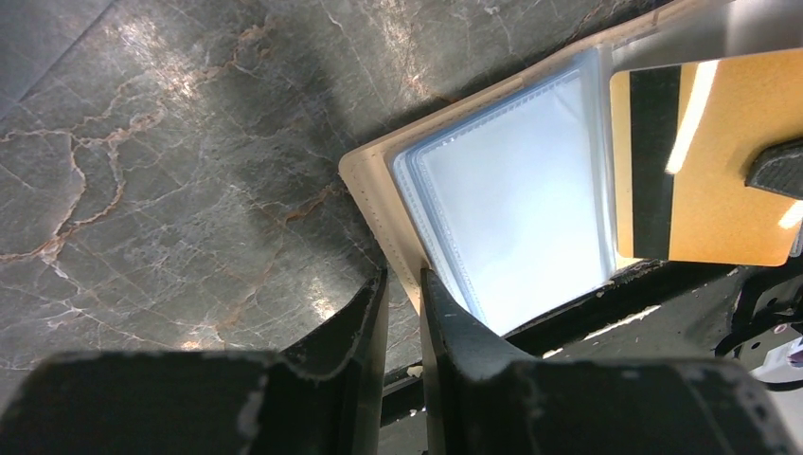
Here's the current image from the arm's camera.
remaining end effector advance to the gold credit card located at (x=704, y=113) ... 22 millimeters
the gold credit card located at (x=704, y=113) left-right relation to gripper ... right
